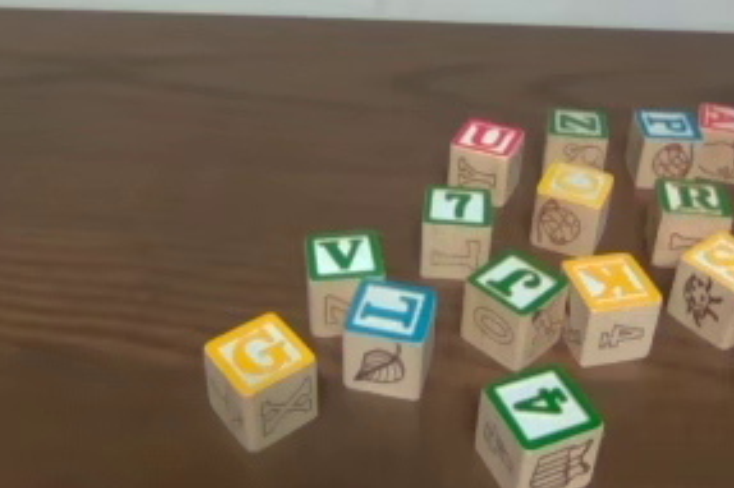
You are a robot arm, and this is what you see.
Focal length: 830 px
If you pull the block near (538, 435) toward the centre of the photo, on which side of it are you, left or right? left
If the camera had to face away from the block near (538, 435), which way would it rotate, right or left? left
